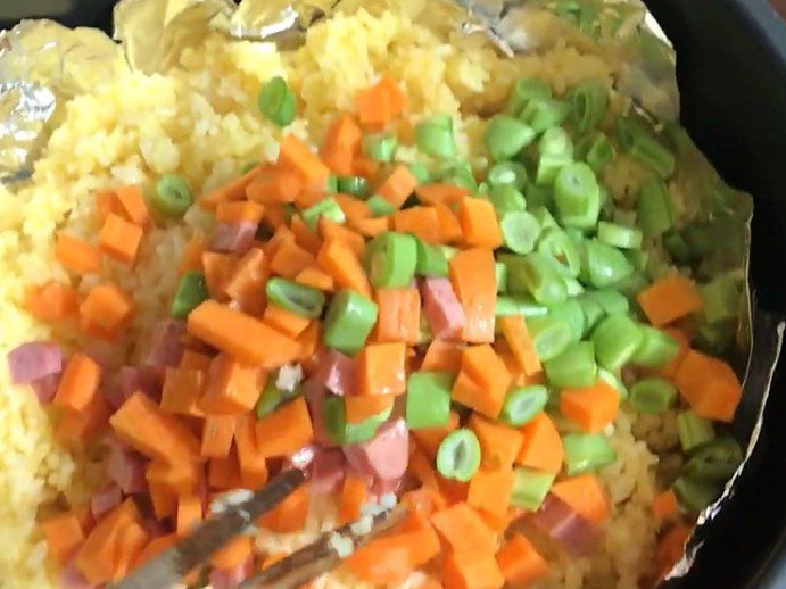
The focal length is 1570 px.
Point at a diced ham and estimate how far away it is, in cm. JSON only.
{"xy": [382, 454], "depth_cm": 32.7}
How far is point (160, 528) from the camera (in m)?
0.335
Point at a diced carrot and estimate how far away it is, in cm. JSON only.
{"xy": [241, 336], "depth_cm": 32.8}
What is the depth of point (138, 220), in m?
0.366
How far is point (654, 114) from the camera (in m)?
0.373
